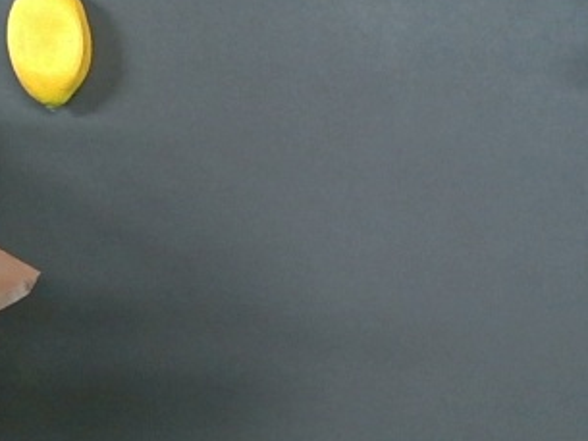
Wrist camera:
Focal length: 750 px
Q: Need depth of the point at (110, 141) from the camera. Round it.
A: About 23 in.
Q: The point at (110, 424) is how far from the camera? Round it.
A: Roughly 24 in from the viewpoint.
Q: Give the depth of the point at (87, 337) relative to the camera. Round it.
A: That's 23 in.
Q: Let me know the depth of the point at (132, 253). Round it.
A: It's roughly 23 in from the lens.
Q: Check whether the distance from the camera to the point at (265, 355) exceeds 20 in. Write 1 for yes and 0 for no.
A: 1
